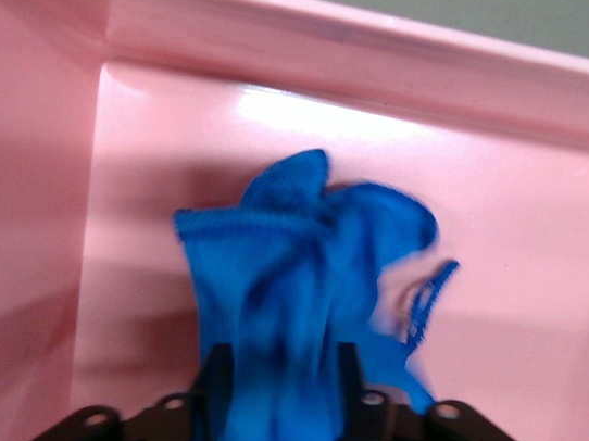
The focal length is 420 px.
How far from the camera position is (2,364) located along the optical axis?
0.177 meters

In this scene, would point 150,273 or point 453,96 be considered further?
point 150,273

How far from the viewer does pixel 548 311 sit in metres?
0.223

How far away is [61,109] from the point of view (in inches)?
7.07

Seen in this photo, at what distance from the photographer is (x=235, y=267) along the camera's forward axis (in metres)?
0.173

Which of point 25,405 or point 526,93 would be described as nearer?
point 526,93

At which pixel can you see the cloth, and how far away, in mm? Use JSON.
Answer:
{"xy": [309, 277], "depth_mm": 171}

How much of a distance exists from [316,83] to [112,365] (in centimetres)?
17.8

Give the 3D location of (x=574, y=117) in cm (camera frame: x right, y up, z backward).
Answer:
(11.2, 4.1, -16.2)

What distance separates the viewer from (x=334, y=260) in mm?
173

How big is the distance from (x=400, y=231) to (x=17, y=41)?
0.545ft

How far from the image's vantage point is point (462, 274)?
0.218 metres

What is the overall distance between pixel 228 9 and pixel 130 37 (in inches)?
2.84

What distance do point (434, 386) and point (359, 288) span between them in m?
0.091

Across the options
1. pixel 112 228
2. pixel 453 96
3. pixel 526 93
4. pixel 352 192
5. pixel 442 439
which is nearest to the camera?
pixel 442 439

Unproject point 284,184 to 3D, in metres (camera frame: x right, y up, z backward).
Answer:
(-0.005, 0.017, -0.191)

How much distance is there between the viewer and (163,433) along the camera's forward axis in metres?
0.103

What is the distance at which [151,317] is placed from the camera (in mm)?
220
